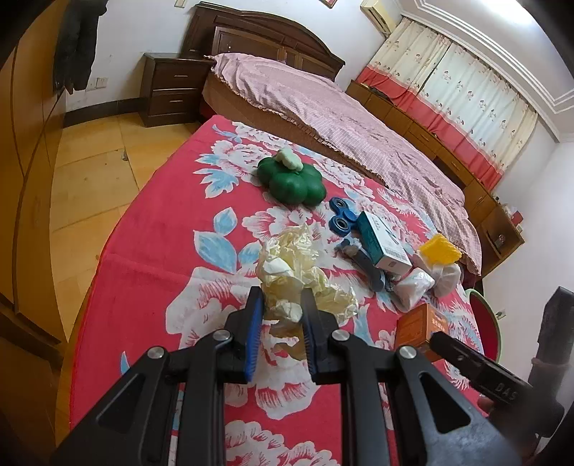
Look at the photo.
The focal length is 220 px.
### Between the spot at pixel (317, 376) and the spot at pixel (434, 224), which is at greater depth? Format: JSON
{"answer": "spot at pixel (434, 224)"}

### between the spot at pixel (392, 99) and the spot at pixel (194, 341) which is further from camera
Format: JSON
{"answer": "spot at pixel (392, 99)"}

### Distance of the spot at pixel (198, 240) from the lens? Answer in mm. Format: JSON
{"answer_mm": 184}

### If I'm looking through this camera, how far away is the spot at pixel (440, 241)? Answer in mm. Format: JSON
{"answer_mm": 265}

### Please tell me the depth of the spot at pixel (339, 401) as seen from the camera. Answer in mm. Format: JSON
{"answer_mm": 136}

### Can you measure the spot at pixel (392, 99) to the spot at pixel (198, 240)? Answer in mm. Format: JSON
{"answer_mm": 3495}

